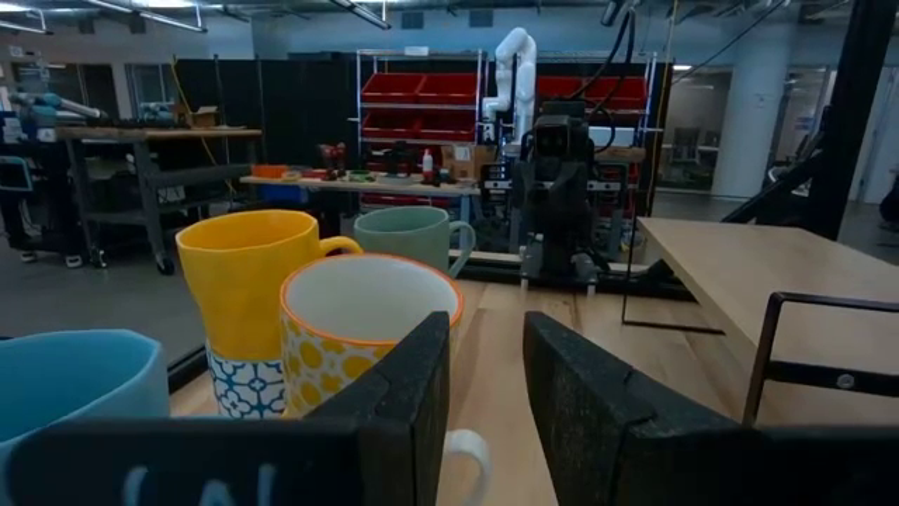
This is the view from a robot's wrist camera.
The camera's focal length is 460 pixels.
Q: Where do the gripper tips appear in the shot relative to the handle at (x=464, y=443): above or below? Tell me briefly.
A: In the shot, the gripper tips are above the handle at (x=464, y=443).
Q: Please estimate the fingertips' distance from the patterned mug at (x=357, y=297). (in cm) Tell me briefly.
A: 14.1 cm away.
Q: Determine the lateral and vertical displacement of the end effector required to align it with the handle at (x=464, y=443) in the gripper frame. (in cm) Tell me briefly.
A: Move 0.4 cm left and 12.1 cm down.
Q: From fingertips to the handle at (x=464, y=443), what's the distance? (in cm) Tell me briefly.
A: About 15.7 cm straight-line.
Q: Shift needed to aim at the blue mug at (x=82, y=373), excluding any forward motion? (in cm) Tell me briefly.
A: Approximately 14.1 cm left and 3.7 cm down.
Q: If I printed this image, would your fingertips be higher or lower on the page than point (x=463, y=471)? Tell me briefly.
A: In the image, the fingertips appear higher than point (x=463, y=471).
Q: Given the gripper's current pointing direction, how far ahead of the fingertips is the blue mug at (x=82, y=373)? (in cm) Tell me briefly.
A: 3.8 cm more.
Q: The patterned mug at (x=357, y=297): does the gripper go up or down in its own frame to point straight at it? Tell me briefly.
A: Move the gripper down.
